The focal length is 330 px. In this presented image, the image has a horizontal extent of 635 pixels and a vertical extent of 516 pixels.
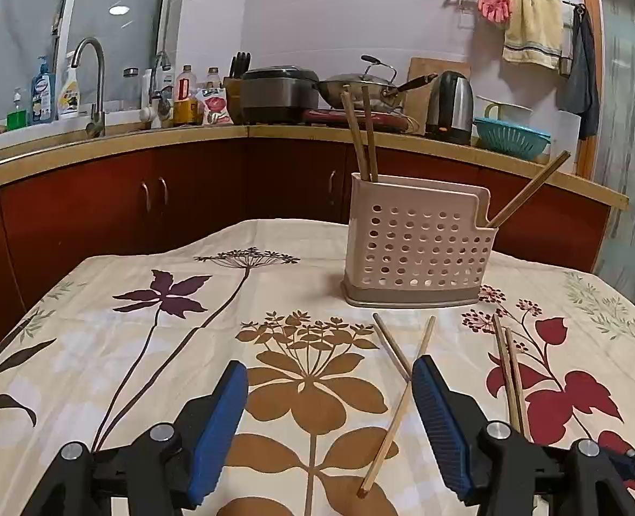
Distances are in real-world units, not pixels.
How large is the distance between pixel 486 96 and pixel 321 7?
0.889 metres

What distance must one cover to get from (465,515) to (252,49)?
195.5 centimetres

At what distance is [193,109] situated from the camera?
1.189 m

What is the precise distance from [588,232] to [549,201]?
5.42 inches

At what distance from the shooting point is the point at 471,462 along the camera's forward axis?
2.35 inches

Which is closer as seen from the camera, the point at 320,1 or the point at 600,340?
the point at 600,340

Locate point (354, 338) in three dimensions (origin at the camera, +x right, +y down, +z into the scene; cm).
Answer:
(3.8, 8.2, 33.0)

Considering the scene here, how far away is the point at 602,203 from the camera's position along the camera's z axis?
587 millimetres

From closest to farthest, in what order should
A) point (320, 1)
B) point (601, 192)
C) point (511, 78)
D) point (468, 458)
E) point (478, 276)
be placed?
point (468, 458) < point (478, 276) < point (601, 192) < point (511, 78) < point (320, 1)

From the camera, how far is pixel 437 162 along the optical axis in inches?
30.77

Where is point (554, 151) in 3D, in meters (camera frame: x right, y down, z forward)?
(0.820, -0.391, 0.895)

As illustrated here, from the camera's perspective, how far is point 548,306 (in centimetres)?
41.0

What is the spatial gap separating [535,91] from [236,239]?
126.0 centimetres

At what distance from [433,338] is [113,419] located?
32.1 centimetres

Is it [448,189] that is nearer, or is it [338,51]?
[448,189]

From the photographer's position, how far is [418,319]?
0.369 meters

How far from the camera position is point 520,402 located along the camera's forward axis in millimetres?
235

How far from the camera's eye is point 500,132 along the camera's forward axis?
2.979ft

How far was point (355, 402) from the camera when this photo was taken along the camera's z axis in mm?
250

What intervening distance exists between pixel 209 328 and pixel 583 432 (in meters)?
0.390

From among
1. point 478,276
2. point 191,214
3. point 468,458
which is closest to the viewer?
point 468,458

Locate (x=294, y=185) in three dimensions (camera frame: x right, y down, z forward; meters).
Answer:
(-0.072, -0.228, 1.023)

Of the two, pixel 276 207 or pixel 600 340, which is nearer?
pixel 600 340
